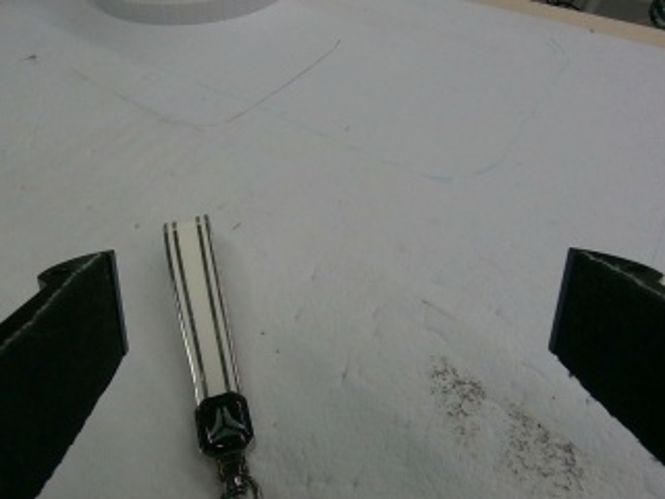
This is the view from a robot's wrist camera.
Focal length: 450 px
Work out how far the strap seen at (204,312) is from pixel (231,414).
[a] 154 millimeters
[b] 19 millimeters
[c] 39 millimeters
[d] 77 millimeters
[c]
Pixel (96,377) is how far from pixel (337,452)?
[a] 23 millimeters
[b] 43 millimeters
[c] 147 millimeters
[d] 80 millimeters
[d]
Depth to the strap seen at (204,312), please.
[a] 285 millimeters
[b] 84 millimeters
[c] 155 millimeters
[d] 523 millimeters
[c]
